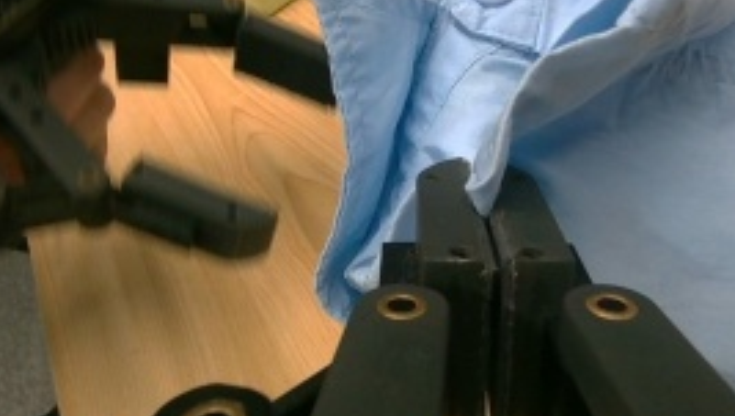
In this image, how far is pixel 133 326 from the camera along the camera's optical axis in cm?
26.6

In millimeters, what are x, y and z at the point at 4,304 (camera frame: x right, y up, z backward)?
(-750, -197, -1318)

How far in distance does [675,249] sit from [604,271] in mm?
14

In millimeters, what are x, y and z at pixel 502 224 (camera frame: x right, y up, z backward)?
(20, -2, -86)

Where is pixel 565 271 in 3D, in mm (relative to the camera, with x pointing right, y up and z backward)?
(26, -8, -76)

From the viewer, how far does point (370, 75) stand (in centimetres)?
13.0

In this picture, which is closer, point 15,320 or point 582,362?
point 582,362

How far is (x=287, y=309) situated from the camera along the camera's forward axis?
239 mm

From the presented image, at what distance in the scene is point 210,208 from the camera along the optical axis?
6.19 inches

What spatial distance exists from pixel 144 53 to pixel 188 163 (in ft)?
0.39

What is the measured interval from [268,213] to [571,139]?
0.275ft

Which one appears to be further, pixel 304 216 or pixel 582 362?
pixel 304 216

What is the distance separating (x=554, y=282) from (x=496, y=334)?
0.01 metres

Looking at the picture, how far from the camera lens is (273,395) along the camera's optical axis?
219 millimetres

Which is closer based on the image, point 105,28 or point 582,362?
point 582,362

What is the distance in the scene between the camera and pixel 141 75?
210 mm

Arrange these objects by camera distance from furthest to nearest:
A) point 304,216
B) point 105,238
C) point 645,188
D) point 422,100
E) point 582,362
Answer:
1. point 105,238
2. point 304,216
3. point 422,100
4. point 645,188
5. point 582,362

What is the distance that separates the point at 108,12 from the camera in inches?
7.55

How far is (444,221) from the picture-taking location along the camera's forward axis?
0.09 meters

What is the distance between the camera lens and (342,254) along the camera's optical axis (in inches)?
5.75

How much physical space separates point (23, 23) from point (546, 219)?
162 millimetres

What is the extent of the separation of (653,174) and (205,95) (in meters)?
0.29

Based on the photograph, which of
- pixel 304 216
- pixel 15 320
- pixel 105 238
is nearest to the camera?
pixel 304 216
